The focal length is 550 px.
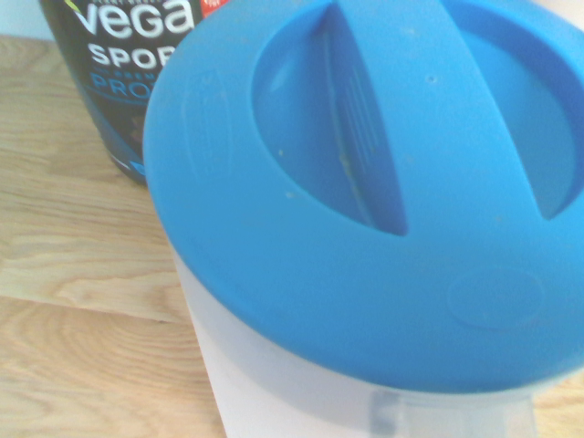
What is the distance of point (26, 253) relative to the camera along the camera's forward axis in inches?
14.33

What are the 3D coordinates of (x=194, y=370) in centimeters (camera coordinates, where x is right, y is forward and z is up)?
(-5.8, 32.6, -9.2)

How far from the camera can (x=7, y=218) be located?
14.84 inches

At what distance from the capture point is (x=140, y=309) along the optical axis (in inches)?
13.58

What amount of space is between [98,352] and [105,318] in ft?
0.069

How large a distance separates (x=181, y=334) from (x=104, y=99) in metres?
0.144

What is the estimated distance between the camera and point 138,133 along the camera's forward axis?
0.331 m

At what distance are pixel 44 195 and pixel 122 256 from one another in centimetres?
7.7

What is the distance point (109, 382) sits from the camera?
0.322 metres

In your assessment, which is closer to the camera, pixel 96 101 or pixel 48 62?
pixel 96 101

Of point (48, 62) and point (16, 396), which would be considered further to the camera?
point (48, 62)

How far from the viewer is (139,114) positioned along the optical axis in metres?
0.316

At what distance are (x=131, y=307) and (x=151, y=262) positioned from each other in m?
0.032

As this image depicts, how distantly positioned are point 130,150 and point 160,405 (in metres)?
0.154

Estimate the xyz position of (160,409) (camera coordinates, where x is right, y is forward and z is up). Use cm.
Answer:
(-7.5, 31.5, -11.1)

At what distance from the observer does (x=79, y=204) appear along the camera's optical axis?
0.383 m

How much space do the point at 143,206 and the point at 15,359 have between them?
122mm

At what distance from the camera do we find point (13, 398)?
317mm

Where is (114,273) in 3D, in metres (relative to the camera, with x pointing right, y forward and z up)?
(-0.115, 0.357, -0.038)

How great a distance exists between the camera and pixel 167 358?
0.330 meters
